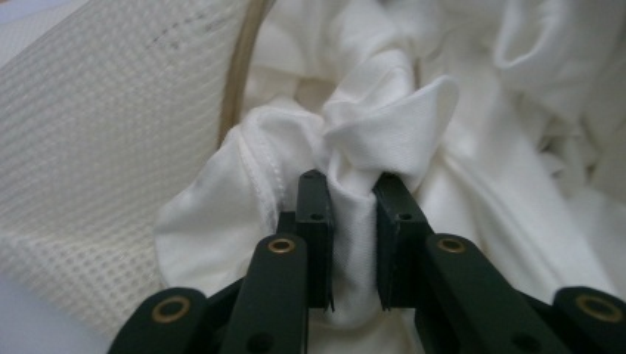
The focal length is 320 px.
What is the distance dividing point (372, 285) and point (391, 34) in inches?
3.25

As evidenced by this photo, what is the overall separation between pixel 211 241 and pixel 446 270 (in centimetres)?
6.6

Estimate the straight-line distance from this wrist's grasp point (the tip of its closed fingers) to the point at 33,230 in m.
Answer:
0.121

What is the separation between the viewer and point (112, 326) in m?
0.106

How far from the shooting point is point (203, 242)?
0.316ft

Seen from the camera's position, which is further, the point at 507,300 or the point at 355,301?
the point at 355,301

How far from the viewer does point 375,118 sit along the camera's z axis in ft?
0.294

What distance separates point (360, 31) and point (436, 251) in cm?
8.0

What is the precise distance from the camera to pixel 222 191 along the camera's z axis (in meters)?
0.094

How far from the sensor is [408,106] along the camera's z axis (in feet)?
0.297

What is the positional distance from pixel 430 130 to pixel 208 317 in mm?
75

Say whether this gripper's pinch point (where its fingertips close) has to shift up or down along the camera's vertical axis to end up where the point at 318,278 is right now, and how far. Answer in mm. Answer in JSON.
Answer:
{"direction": "down", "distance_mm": 23}

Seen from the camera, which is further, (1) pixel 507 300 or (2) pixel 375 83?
(2) pixel 375 83

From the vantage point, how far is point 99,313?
0.108 m

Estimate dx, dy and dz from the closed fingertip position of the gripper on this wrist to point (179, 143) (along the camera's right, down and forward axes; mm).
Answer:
(-60, -14, 8)

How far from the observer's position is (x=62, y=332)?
124 mm

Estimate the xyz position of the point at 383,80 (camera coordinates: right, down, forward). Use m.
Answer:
(0.022, -0.030, 0.099)

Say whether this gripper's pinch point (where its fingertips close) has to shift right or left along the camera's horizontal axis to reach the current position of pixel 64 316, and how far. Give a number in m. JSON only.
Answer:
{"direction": "left", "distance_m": 0.103}

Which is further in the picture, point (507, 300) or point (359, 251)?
point (359, 251)

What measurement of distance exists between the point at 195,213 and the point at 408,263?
62mm

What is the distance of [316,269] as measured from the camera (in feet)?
0.254

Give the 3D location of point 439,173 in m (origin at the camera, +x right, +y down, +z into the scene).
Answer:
(0.042, -0.001, 0.105)

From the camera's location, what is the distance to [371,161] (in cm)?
8.9

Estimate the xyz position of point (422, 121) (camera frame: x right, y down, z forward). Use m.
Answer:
(0.031, -0.016, 0.092)

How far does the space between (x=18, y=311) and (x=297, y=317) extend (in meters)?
0.145
